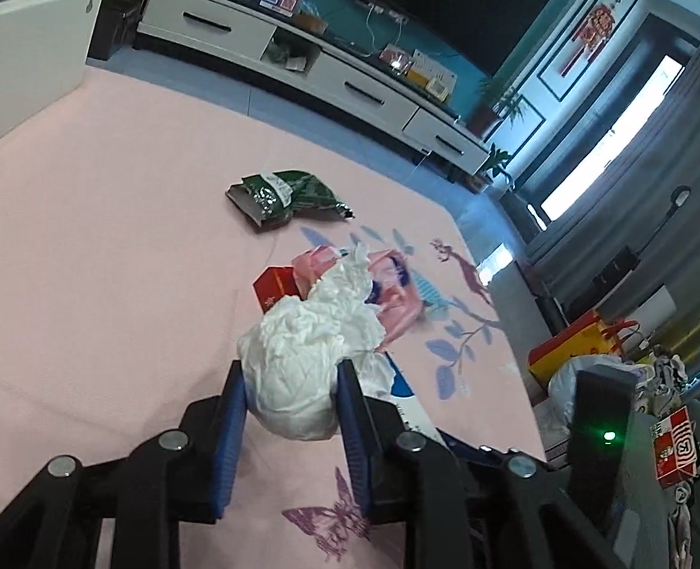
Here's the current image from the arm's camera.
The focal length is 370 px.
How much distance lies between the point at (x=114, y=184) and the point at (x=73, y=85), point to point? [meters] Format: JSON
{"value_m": 0.166}
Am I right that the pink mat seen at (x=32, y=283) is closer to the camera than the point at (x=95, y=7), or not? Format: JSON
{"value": true}
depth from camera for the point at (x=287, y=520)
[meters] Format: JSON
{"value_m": 0.172}
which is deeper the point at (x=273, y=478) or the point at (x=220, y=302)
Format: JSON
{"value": "point at (x=220, y=302)"}
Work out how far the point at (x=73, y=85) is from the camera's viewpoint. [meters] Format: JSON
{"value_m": 0.266}
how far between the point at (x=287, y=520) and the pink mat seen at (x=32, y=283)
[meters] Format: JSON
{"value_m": 0.200}
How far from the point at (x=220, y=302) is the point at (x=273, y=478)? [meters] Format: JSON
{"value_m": 0.119}
